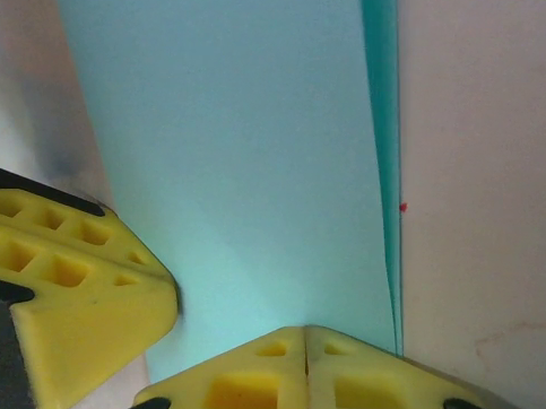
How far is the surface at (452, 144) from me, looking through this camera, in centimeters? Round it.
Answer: about 6 centimeters
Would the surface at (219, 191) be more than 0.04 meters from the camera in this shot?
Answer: yes
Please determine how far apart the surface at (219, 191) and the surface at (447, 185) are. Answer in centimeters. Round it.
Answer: about 5 centimeters
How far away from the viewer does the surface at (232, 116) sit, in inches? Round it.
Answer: about 4 inches
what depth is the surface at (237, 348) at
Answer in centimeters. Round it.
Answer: about 8 centimeters
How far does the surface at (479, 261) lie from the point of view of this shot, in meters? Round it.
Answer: about 0.06 meters
